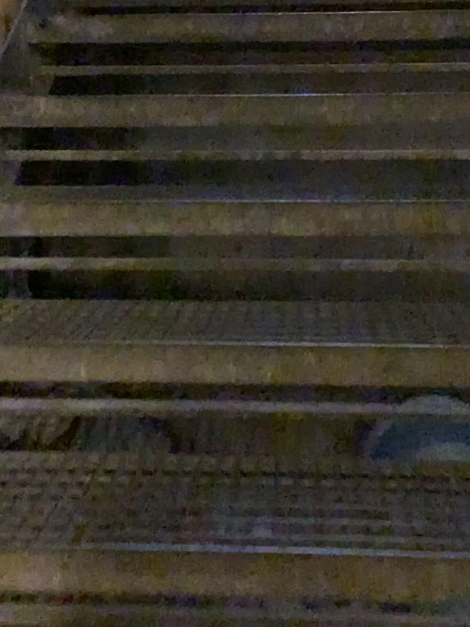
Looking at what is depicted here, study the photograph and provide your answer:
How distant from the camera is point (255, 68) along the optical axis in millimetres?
2109

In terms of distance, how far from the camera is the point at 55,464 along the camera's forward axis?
1452mm

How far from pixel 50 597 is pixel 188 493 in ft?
0.80

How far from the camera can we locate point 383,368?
1450 millimetres

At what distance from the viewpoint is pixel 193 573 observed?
1.18 m

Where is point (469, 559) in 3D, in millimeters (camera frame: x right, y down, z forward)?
(268, 280, 1174)

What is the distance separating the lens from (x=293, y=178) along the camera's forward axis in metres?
1.90

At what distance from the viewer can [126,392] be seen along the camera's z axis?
1.47 metres

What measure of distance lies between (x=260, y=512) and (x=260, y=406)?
0.61ft

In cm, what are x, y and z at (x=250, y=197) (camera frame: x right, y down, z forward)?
(3, -21, 179)

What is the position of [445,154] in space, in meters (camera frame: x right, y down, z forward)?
(0.40, -0.30, 1.88)

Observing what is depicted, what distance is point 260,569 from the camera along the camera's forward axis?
46.0 inches

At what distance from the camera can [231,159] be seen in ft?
6.31

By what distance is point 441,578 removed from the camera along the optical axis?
3.80 feet
